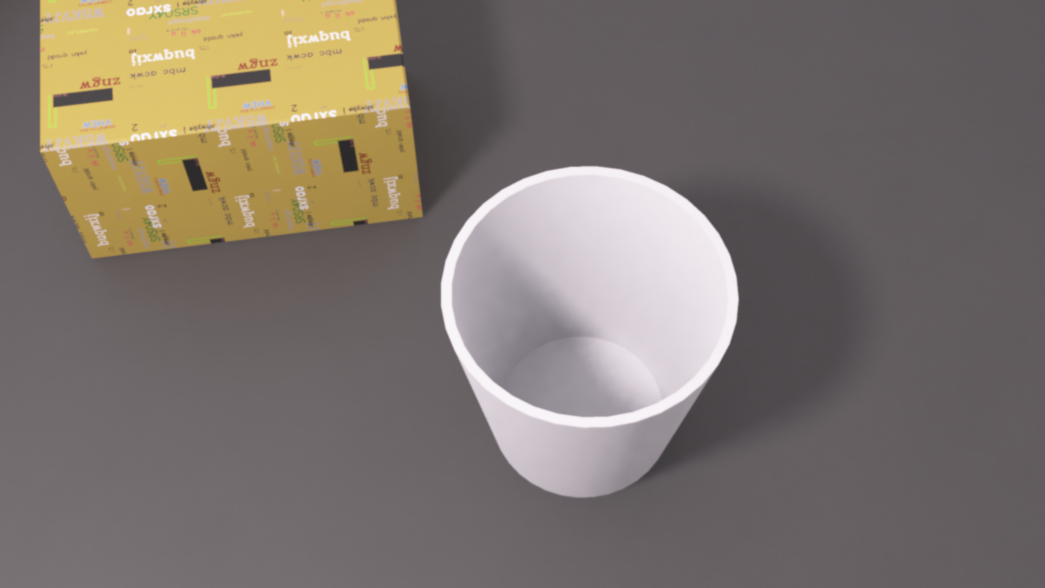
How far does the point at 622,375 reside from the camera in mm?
557

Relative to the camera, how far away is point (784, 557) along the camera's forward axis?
1.738 ft

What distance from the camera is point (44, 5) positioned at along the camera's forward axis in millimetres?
551

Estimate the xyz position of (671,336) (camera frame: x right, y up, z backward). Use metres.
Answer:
(0.050, -0.014, -0.533)

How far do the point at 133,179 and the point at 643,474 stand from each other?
200mm

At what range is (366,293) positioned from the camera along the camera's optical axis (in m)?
0.58

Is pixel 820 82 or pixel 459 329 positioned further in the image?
pixel 820 82

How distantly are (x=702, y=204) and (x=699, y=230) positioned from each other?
108 millimetres

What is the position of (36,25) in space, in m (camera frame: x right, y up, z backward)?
(-0.194, 0.107, -0.637)

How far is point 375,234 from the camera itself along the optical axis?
1.936 feet

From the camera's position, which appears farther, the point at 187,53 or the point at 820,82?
the point at 820,82

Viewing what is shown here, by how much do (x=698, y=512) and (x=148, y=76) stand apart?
9.29 inches

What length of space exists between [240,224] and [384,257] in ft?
0.17

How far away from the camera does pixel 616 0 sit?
642 millimetres

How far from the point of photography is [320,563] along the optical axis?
53.0 cm

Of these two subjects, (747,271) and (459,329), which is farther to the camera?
(747,271)

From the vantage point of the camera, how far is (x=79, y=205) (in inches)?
21.80
